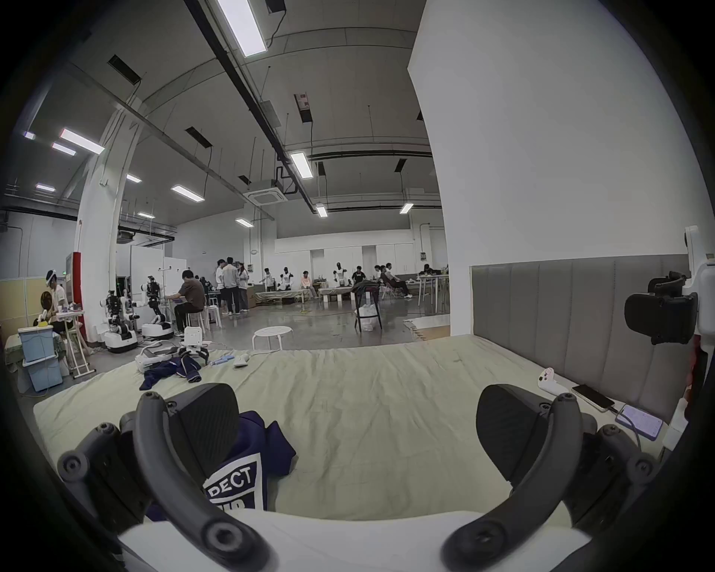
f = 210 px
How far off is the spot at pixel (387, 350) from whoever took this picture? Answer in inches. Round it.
39 inches
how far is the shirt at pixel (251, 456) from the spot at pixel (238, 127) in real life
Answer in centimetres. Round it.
676 centimetres
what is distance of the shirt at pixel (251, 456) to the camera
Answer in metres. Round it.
0.25 metres
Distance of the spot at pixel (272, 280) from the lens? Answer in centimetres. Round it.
722 centimetres
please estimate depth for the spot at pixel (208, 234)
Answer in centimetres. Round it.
722 centimetres
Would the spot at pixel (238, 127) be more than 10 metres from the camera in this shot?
No
